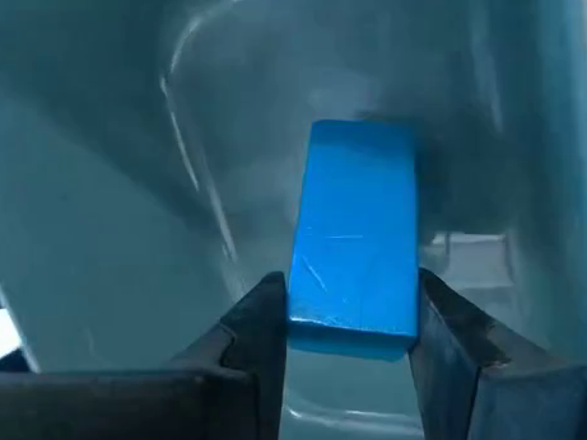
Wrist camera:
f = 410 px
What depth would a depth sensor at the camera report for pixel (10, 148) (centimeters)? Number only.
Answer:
11.5
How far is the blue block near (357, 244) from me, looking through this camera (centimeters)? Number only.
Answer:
9.8
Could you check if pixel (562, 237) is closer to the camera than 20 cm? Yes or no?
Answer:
Yes.
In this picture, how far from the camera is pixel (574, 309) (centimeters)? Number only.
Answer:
12.2
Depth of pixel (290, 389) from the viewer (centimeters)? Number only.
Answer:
18.4
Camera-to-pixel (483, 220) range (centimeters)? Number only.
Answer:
12.9
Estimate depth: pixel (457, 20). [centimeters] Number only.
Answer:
11.5
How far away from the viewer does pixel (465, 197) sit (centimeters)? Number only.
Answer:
13.0
